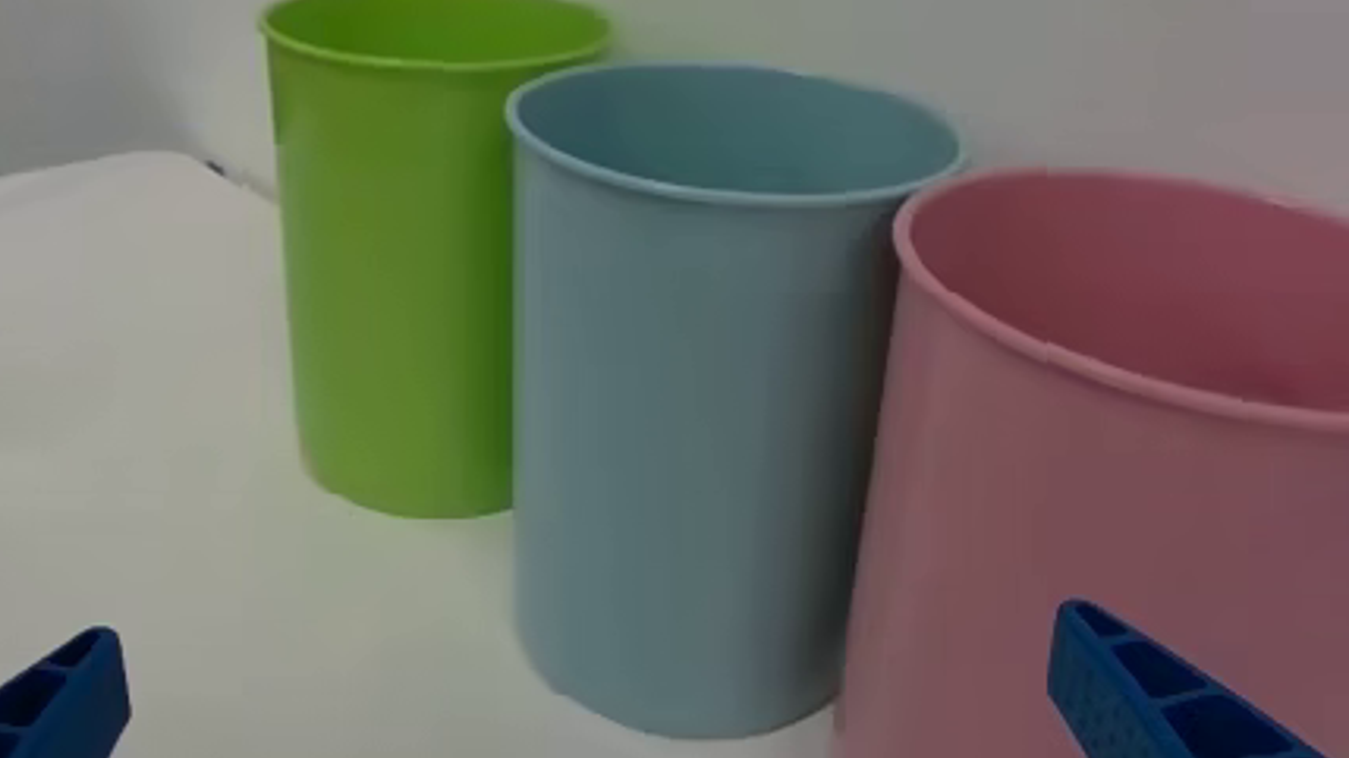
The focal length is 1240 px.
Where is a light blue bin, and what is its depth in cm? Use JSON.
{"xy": [702, 316], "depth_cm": 39.0}
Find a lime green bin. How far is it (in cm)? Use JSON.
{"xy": [391, 149], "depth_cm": 51.0}
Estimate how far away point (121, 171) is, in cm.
98.8
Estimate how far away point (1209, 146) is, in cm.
42.4
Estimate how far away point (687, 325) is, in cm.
39.3
